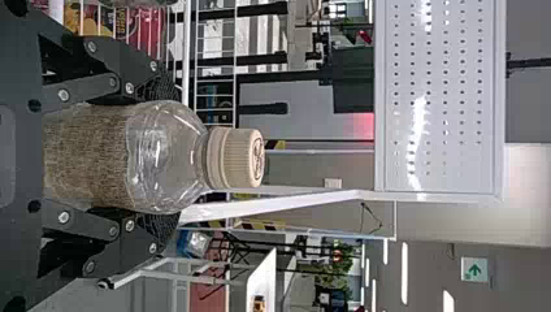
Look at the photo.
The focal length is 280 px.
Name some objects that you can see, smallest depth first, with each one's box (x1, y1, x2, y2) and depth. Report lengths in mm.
- white perforated metal shelf: [376, 0, 506, 202], 448 mm
- white table: [97, 248, 277, 312], 1508 mm
- green exit sign: [461, 257, 489, 283], 2679 mm

